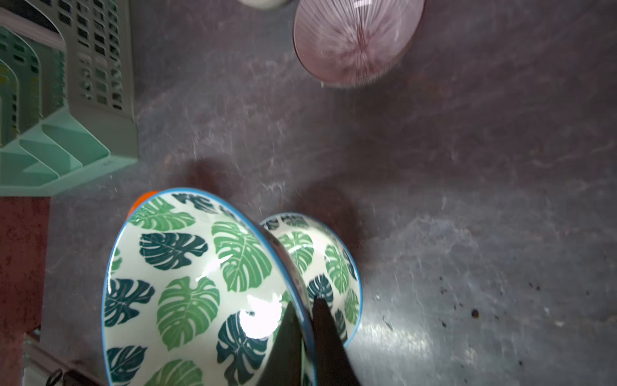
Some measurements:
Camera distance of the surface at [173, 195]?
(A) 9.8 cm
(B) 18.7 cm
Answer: (A)
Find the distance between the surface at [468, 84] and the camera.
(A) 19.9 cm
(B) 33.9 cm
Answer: (A)
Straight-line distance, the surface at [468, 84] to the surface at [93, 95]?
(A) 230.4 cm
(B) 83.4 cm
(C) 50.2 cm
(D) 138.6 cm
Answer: (C)
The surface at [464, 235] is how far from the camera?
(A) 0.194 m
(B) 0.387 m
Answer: (A)
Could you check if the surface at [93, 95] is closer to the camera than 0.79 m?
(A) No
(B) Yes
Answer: (B)
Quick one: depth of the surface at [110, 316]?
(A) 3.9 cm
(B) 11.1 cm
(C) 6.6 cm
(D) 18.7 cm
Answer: (B)
